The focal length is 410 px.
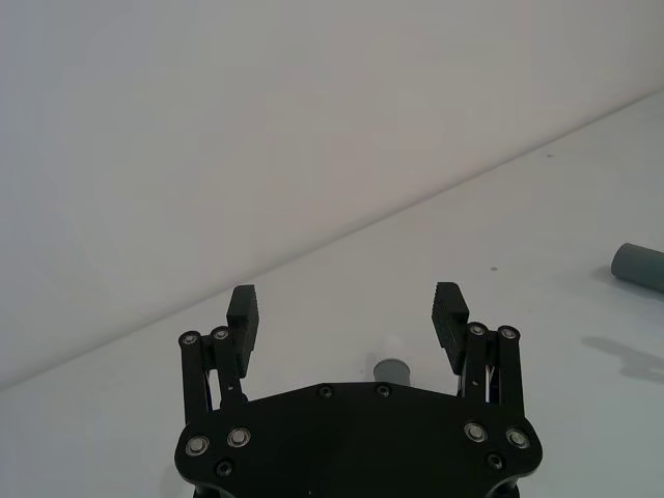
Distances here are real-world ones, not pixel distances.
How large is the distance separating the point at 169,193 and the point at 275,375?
0.648ft

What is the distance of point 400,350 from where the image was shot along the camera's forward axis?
1.050 feet

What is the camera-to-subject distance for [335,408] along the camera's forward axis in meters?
0.109

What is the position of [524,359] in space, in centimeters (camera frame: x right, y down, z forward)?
(13.4, 7.6, 28.0)

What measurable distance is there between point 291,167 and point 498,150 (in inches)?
11.83

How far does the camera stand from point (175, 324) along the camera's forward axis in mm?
432

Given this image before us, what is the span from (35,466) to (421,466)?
355mm

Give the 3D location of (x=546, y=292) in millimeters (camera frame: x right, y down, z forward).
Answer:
(174, 34, 328)

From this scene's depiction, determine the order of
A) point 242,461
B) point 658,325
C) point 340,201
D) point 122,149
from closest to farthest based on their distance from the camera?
point 242,461
point 658,325
point 122,149
point 340,201

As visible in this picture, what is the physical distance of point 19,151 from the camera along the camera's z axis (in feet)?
1.048

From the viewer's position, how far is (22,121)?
1.022ft

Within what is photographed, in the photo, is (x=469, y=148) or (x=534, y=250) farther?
(x=469, y=148)

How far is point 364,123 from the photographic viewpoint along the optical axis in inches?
17.55

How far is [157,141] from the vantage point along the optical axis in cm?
36.1

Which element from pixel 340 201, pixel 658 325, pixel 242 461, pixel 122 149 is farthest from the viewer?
pixel 340 201

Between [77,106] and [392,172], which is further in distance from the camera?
[392,172]

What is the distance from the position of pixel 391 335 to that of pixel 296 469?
25.0 cm

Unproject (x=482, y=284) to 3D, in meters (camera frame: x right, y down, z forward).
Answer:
(0.133, 0.031, 0.357)

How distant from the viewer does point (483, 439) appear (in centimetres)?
10.0

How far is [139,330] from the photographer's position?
439 mm

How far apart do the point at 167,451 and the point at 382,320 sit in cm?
19.6

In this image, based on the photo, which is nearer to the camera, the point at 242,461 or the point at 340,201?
the point at 242,461

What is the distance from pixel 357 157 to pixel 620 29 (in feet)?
1.372
